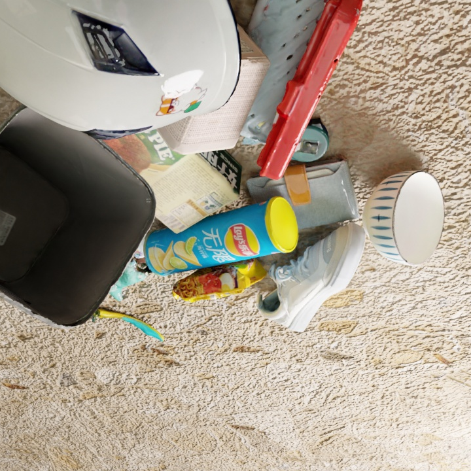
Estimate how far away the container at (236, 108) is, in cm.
62.2
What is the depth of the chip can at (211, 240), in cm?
80.4
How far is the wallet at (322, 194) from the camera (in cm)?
78.3
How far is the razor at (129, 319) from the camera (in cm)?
102.8
